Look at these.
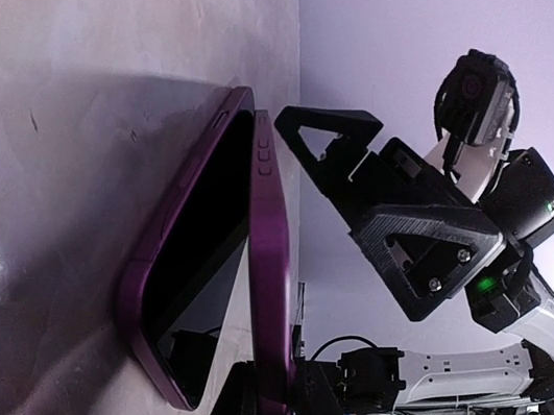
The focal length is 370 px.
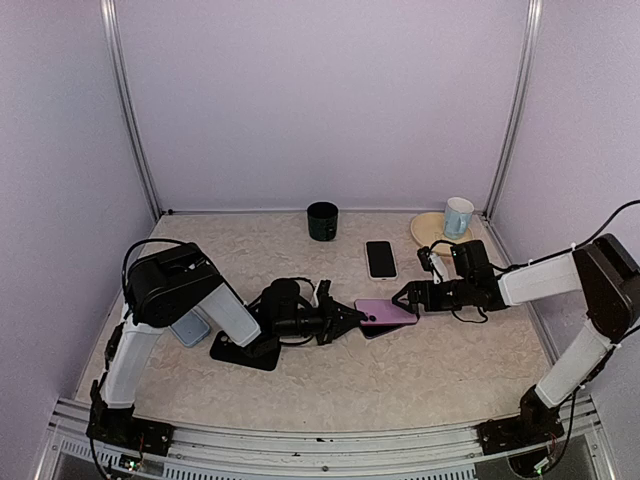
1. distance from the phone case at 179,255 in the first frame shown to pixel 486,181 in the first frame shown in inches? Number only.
7.5
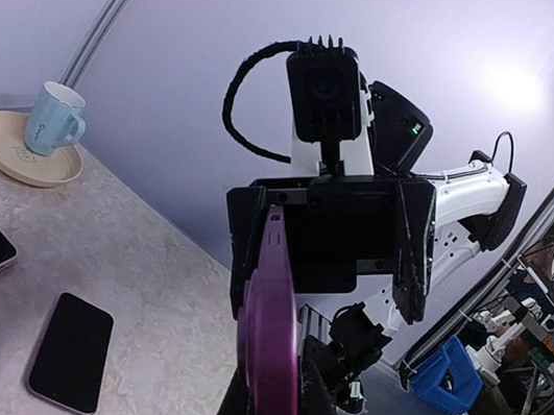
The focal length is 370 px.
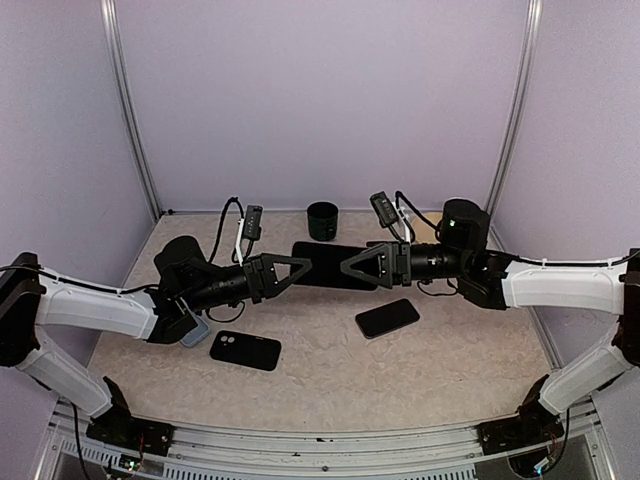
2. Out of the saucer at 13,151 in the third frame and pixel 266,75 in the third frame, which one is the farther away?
pixel 266,75 in the third frame
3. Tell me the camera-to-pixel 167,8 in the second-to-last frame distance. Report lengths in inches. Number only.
26.6
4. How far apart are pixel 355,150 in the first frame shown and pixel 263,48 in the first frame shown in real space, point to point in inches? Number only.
3.9
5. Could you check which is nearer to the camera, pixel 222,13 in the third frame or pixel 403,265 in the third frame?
pixel 403,265 in the third frame
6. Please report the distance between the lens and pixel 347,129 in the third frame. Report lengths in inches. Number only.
7.2
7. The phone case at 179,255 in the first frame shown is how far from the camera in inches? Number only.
4.1
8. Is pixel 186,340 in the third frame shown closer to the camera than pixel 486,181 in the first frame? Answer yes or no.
No
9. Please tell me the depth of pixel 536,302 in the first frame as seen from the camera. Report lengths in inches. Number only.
11.0
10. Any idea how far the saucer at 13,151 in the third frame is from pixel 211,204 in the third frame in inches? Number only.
16.1
